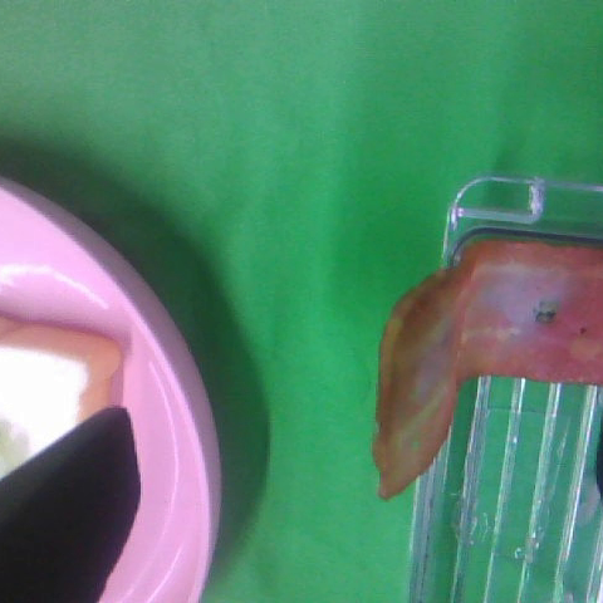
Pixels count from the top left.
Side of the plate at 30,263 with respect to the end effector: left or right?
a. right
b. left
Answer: b
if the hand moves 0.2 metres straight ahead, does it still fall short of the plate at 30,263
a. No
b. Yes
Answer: a
